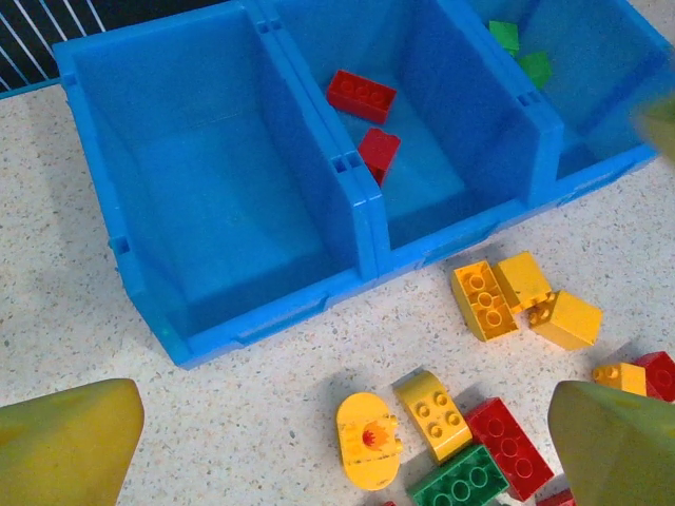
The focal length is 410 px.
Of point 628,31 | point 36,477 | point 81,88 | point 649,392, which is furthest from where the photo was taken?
point 628,31

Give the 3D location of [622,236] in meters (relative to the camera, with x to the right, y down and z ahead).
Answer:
(0.280, -0.015, 0.398)

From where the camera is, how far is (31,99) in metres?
0.405

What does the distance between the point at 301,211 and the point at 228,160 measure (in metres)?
0.088

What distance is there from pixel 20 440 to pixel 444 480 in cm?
29.0

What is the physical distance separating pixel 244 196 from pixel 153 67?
0.126 metres

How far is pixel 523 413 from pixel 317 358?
0.562 ft

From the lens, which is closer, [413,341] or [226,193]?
[413,341]

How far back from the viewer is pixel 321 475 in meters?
0.300

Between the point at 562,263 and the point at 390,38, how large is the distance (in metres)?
0.275

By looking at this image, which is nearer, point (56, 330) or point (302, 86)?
point (302, 86)

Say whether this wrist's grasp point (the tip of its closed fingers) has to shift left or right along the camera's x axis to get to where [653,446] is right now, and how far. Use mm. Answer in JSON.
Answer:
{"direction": "right", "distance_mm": 48}

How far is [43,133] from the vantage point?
1.286ft

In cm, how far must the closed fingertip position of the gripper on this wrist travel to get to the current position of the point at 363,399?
21.4

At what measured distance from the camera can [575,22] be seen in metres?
0.397

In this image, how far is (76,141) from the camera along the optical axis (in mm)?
391

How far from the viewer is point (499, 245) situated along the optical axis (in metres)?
0.384

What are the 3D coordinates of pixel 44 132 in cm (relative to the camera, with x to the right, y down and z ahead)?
(-28.3, -11.6, 39.2)

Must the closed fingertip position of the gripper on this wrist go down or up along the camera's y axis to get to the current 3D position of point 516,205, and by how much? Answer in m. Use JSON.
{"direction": "up", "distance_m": 0.073}

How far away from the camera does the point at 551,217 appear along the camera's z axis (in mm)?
400

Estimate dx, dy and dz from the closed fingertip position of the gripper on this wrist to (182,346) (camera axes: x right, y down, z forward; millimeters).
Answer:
(-101, 26, 170)

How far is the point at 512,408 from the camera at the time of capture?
12.94 inches

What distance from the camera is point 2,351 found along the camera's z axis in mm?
315

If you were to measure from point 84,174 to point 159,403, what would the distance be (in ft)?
0.732

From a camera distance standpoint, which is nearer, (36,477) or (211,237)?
(36,477)

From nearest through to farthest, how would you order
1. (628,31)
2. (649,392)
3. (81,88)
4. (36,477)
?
(36,477) → (81,88) → (649,392) → (628,31)

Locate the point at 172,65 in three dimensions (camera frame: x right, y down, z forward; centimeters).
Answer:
(-13.5, -15.2, 33.3)
